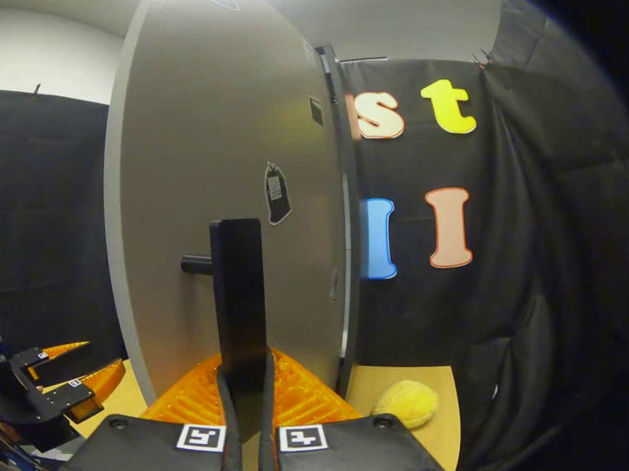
Q1. Which would the camera see as farther away: point (45,284) or point (101,302)?
A1. Of point (45,284) and point (101,302), the more distant from the viewpoint is point (101,302).

Q2. Report the depth value at point (379,228). I need it in metres.
A2. Relative to the camera, point (379,228) sits at a depth of 0.802 m.

Q3. How far is point (414,95) from where the picture was taken in metres?
A3. The image puts point (414,95) at a depth of 0.766 m.

Q4. Report the point-to-point distance between point (45,284) and point (379,228). I need it in metres.
A4. As the crow flies, point (45,284) to point (379,228) is 1.311 m.

Q5. what's the real distance point (101,302) to point (67,246)
I need it in metres.
A5. The direct distance between point (101,302) and point (67,246) works out to 0.338 m.

Q6. Distance between point (460,275) and point (386,105) please
I need it in metres.
A6. A straight line from point (460,275) to point (386,105) would be 0.650 m long.

